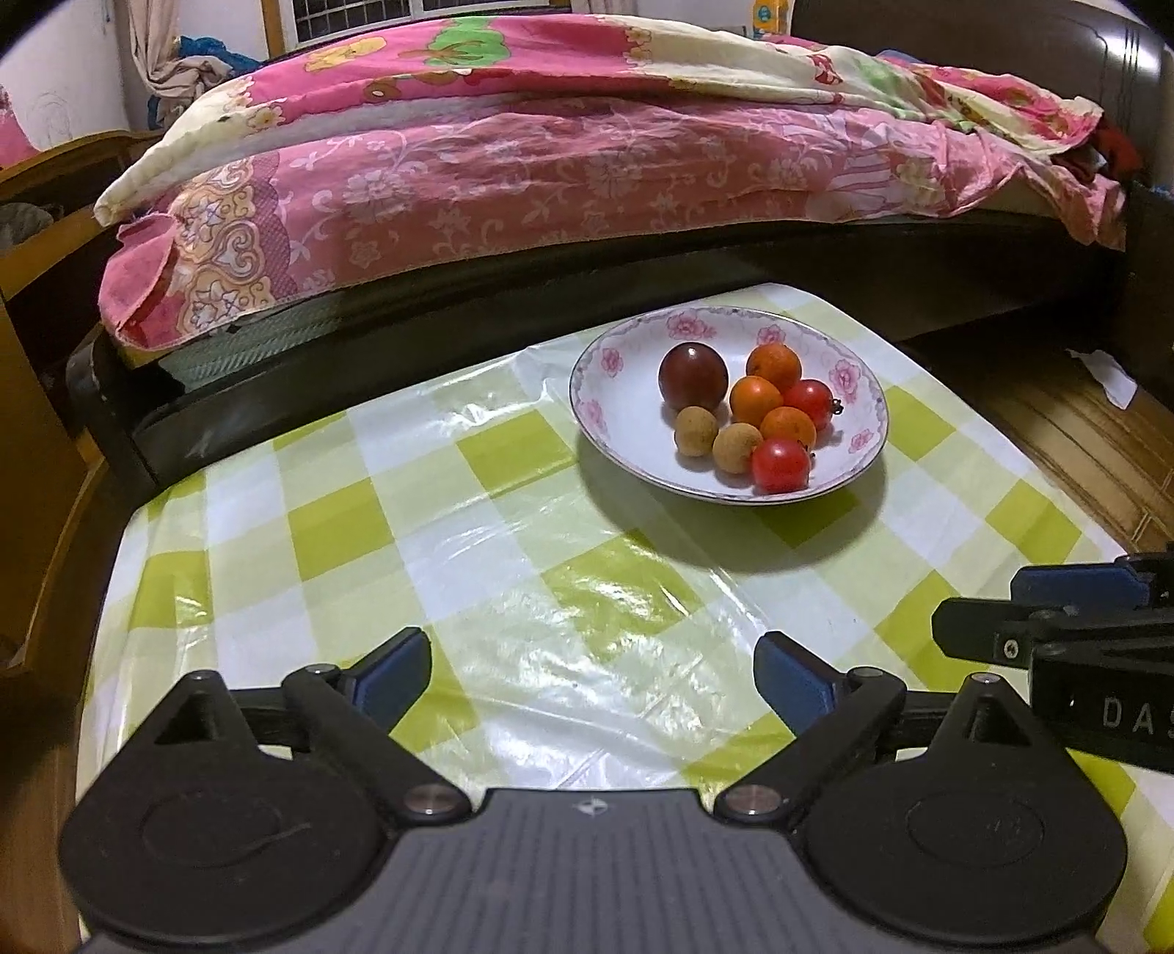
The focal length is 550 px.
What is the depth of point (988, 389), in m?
0.78
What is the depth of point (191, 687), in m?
0.07
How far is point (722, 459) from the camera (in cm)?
27.0
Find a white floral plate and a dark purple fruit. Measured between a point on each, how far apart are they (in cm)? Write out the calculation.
White floral plate: pixel (617, 405), depth ≈ 31.8 cm
Dark purple fruit: pixel (695, 379), depth ≈ 29.4 cm
Gap across the image ≈ 4.4 cm
Depth gap = 31.8 - 29.4 = 2.4 cm
Distance = √(gap across the image² + depth gap²) = √(4.4² + 2.4²) = 5.0 cm
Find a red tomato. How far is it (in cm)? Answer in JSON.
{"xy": [780, 465], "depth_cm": 25.0}
